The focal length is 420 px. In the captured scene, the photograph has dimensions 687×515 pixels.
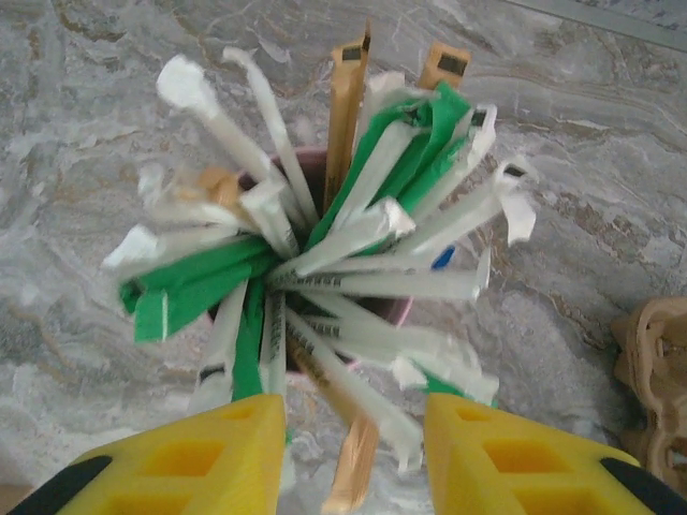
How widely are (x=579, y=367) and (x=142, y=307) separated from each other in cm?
41.6

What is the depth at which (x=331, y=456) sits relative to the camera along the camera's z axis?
13.38 inches

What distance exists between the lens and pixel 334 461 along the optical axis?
1.116 feet

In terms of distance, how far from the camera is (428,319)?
1.217 feet

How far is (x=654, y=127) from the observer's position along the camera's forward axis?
0.457 m

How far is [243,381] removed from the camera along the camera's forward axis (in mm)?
139

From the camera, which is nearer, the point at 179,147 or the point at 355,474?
the point at 355,474

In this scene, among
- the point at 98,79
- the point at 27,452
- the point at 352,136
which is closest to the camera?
the point at 352,136

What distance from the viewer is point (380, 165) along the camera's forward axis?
0.542ft

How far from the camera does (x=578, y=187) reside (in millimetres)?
424

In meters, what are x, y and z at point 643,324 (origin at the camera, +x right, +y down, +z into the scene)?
(0.260, 0.059, 0.368)

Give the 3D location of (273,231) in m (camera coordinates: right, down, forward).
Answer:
(-0.033, -0.012, 0.182)

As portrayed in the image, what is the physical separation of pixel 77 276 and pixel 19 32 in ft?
0.603

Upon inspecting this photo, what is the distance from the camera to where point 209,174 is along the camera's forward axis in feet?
0.436

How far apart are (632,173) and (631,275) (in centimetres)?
10.9

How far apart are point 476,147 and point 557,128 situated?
338mm

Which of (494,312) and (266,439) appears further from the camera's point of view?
(494,312)
